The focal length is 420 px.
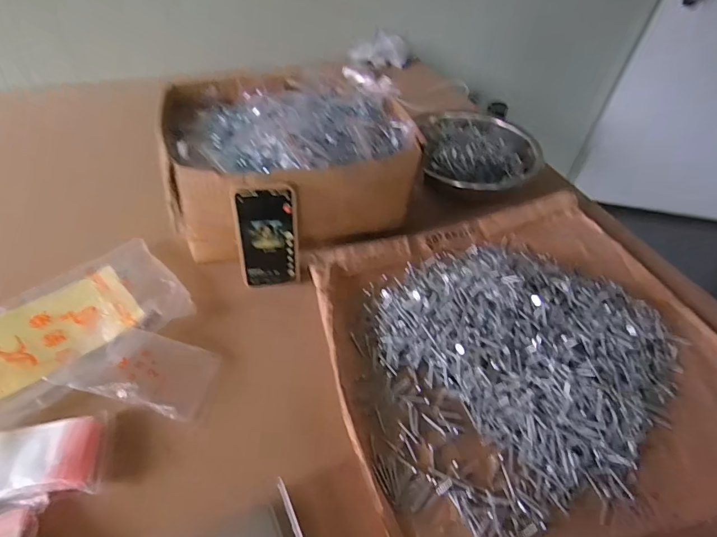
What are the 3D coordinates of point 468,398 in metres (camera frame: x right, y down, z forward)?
(0.129, 0.152, 0.489)

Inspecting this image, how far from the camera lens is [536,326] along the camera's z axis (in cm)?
51.2

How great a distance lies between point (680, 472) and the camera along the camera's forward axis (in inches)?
19.18

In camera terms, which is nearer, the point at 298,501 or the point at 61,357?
the point at 298,501

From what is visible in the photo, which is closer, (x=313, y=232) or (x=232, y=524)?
(x=232, y=524)

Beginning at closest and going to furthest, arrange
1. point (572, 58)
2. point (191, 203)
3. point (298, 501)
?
point (298, 501), point (191, 203), point (572, 58)

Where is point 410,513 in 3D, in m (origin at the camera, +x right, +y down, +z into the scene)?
(0.051, 0.239, 0.406)

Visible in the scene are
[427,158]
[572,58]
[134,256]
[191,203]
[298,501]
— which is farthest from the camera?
[572,58]

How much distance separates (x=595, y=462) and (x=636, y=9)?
1619 millimetres

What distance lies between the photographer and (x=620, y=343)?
19.83 inches

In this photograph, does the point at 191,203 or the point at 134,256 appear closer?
the point at 191,203

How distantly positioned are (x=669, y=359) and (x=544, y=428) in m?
0.229

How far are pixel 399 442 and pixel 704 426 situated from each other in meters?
0.382

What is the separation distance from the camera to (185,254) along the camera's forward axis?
0.633 meters

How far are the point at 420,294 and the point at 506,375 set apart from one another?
14.6 cm

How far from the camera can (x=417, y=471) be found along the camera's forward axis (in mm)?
434

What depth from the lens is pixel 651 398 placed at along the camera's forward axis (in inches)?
19.67

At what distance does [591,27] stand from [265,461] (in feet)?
5.998

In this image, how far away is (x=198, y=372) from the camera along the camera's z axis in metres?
0.490

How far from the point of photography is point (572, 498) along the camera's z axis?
42.1cm

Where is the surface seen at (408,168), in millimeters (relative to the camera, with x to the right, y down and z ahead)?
(71, -143, 596)

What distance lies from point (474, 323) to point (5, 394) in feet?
1.758

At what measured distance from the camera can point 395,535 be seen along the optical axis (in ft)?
1.272
